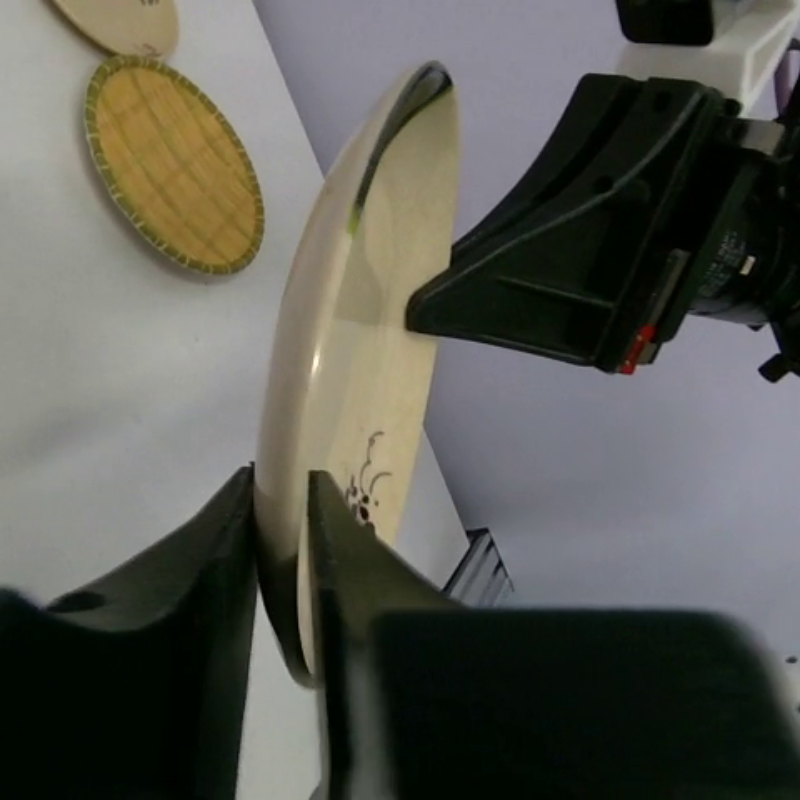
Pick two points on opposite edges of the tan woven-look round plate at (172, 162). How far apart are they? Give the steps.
True size ~ 17.6 cm
Edge pixels: (101, 67), (248, 263)
Apparent size = sqrt((248 - 101)**2 + (263 - 67)**2) = 245 px
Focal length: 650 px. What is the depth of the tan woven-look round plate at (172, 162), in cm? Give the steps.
Distance from the camera = focal length * true size / apparent size = 650 * 17.6 / 245 = 46.7 cm
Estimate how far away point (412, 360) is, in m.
0.232
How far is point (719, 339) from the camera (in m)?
0.626
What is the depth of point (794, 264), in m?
0.274
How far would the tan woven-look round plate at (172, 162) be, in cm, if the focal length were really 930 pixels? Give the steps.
Distance from the camera = focal length * true size / apparent size = 930 * 17.6 / 245 = 66.8 cm
